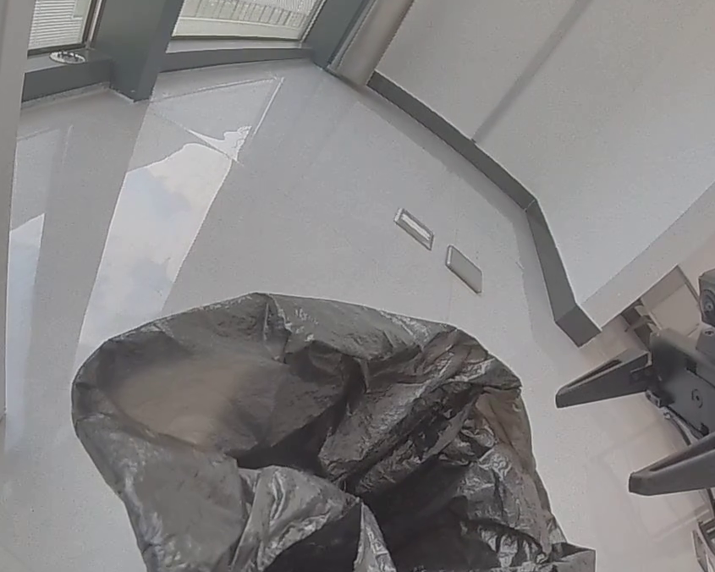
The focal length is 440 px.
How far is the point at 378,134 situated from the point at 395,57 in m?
0.867

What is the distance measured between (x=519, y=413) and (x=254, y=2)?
1650 millimetres

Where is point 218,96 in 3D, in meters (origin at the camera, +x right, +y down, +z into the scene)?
(-0.328, -0.513, 1.112)

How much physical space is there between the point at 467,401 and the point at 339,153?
1141 millimetres

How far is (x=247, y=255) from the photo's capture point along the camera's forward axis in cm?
67.8

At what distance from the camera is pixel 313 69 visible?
2.035m

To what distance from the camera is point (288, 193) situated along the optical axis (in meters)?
0.919

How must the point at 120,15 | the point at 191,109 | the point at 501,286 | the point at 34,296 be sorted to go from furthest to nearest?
the point at 501,286 > the point at 191,109 > the point at 120,15 > the point at 34,296

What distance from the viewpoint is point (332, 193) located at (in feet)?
3.457

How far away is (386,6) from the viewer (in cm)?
198.9

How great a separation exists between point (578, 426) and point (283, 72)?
5.034 feet

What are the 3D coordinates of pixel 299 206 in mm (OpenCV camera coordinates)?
(-110, -162, 907)

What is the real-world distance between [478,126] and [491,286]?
146.3 cm

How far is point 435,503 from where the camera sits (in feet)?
0.763

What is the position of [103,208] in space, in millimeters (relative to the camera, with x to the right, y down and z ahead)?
(-346, -125, 556)

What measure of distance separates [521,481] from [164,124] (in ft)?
2.896

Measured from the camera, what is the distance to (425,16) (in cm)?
222.6

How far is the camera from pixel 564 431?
40.38 inches

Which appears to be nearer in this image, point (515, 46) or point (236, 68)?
point (236, 68)

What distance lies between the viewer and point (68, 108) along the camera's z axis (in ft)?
2.273

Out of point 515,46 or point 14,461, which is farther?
point 515,46

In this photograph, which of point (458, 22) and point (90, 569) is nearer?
point (90, 569)

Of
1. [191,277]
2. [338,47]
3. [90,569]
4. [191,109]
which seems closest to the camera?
[90,569]
